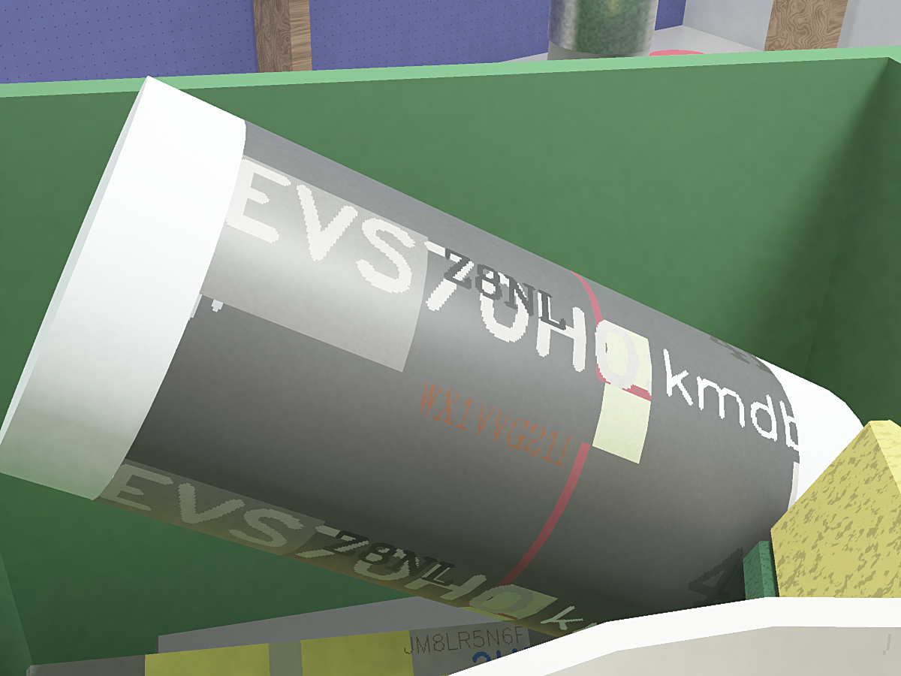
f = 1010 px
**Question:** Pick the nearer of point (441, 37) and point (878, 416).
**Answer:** point (878, 416)

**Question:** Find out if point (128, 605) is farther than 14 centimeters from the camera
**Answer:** yes

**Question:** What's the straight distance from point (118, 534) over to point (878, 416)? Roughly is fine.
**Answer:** 22 centimeters

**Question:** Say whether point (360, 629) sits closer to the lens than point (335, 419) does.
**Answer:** no

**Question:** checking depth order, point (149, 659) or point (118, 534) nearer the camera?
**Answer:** point (149, 659)

